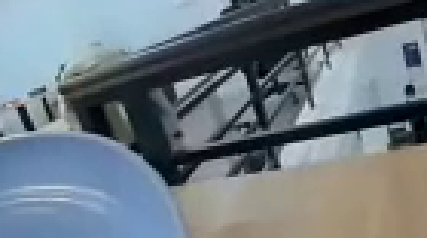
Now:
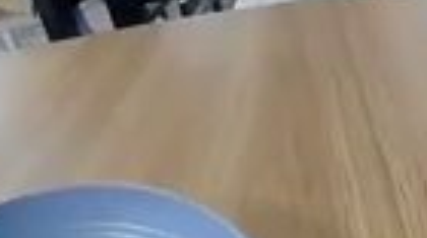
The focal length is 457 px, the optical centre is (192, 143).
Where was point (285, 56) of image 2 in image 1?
[241, 223]
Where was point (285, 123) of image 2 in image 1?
out of view
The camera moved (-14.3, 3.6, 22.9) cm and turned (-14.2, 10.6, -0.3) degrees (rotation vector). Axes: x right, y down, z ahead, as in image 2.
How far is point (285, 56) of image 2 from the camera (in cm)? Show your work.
Same point in image 1: (241, 223)
Lens distortion: small
With the camera's turn undone = (241, 223) rotated by (14.2, -10.6, 0.3) degrees = (156, 109)
Disparity in x = 156 - 285 = -129 px
Pixels from centre = 156 - 192 = -36 px
Depth = (focal length * move right - pixels from centre * move ahead) / disparity = (457 * (-14.3) - (-36) * 22.9) / (-129) = (-6535.1 - (-824.4)) / (-129) = -5710.7 / (-129) = 44.3 cm
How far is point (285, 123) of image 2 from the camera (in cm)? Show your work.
Same point in image 1: out of view, so can't triangulate
Estimated depth ~ 34.3 cm
